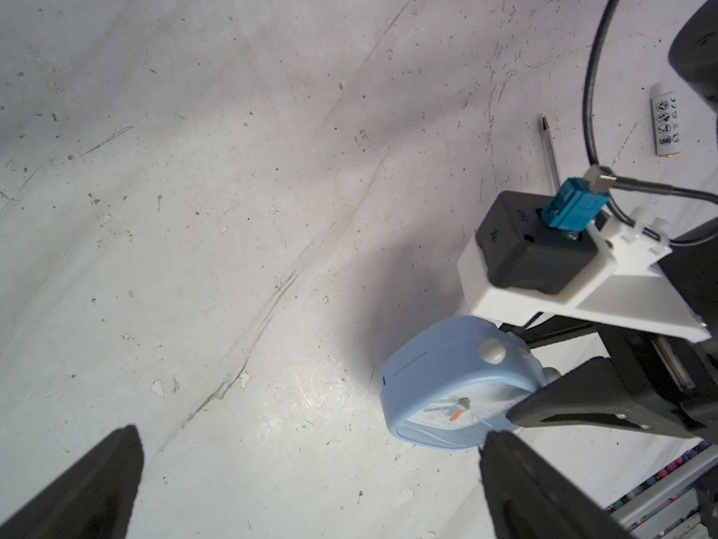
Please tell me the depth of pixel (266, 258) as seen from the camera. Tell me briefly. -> Depth: 0.234 m.
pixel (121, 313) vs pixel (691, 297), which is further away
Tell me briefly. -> Pixel (121, 313) is more distant.
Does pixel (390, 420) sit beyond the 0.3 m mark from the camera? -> no
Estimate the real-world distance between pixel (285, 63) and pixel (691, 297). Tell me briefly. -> Roughly 0.237 m.
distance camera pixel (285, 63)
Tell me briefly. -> 0.219 m or so.
